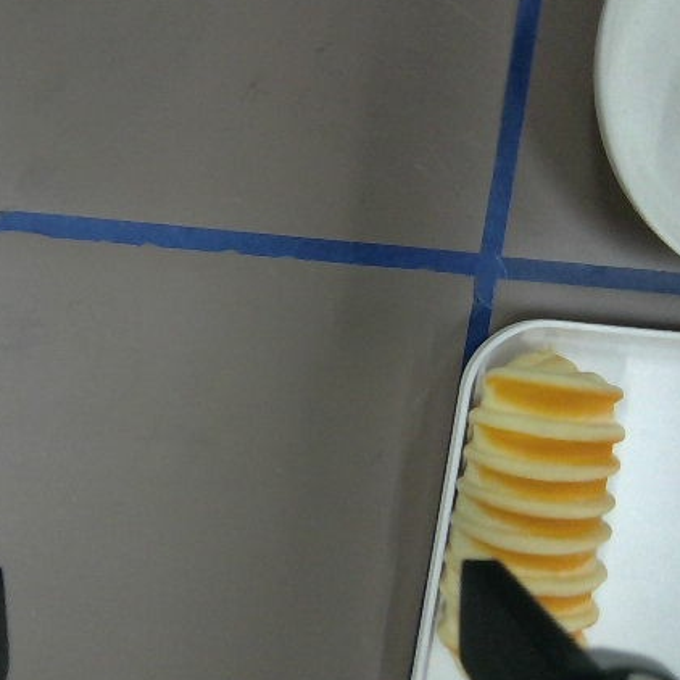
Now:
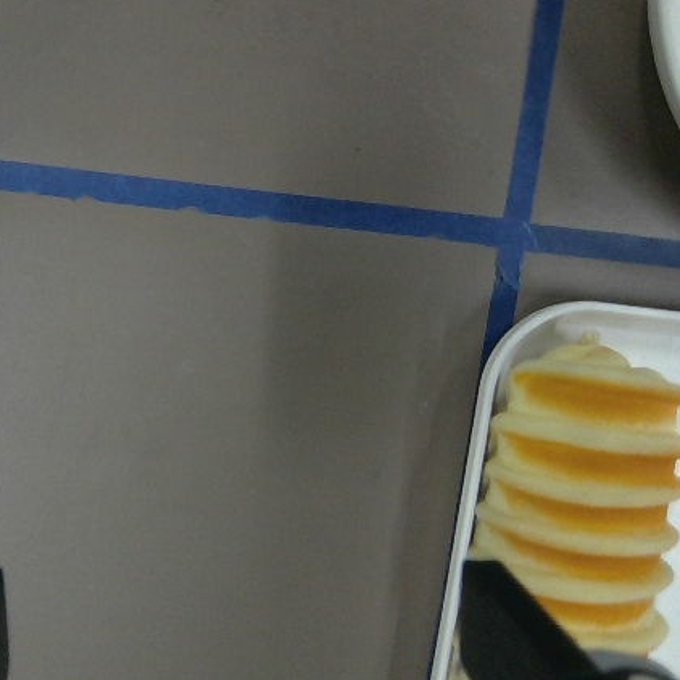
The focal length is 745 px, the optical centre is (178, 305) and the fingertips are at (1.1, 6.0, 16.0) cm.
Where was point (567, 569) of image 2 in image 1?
[526, 529]
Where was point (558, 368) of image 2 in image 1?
[520, 373]
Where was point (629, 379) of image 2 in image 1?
[574, 382]
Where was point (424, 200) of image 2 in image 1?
[416, 240]
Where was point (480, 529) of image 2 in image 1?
[459, 498]
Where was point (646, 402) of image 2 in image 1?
[588, 399]
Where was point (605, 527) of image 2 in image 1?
[555, 496]
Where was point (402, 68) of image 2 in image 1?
[398, 136]
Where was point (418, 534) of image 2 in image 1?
[410, 504]
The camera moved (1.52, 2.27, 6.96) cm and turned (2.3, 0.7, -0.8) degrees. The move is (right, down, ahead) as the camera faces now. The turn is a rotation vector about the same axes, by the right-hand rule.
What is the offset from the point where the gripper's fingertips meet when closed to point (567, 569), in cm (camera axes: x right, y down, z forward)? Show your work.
Same point in image 1: (526, 529)
Lens distortion: small
Corrected for the turn = (526, 529) rotated by (-2.3, -0.7, 0.8) degrees = (516, 566)
Disparity in x = 516 - 567 = -51 px
Pixels from centre = 516 - 178 = 338 px
Depth = (focal length · move right - pixels from centre · move ahead) / disparity = (745 · 1.52 - 338 · 6.96) / (-51) = (1132.4 - 2352.48) / (-51) = -1220.08 / (-51) = 23.9 cm
Right of the camera = (x - centre x) · depth / focal length = (567 - 178) · 23.9 / 745 = 12.5 cm
Down from the camera = (y - centre y) · depth / focal length = (569 - 305) · 23.9 / 745 = 8.5 cm
Offset = (right, down, depth) - fingertips = (12.5, 8.5, 23.9) - (1.1, 6.0, 16.0) = (11.4, 2.5, 7.9) cm
Between the fingers? no
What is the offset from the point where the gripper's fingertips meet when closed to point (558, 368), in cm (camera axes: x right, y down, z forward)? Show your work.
Same point in image 1: (520, 373)
Lens distortion: small
Corrected for the turn = (520, 373) rotated by (-2.3, -0.7, 0.8) degrees = (509, 408)
Disparity in x = 509 - 558 = -49 px
Pixels from centre = 509 - 178 = 331 px
Depth = (focal length · move right - pixels from centre · move ahead) / disparity = (745 · 1.52 - 331 · 6.96) / (-49) = (1132.4 - 2303.76) / (-49) = -1171.36 / (-49) = 23.9 cm
Right of the camera = (x - centre x) · depth / focal length = (558 - 178) · 23.9 / 745 = 12.2 cm
Down from the camera = (y - centre y) · depth / focal length = (368 - 305) · 23.9 / 745 = 2.0 cm
Offset = (right, down, depth) - fingertips = (12.2, 2.0, 23.9) - (1.1, 6.0, 16.0) = (11.1, -4.0, 7.9) cm
Between the fingers? no
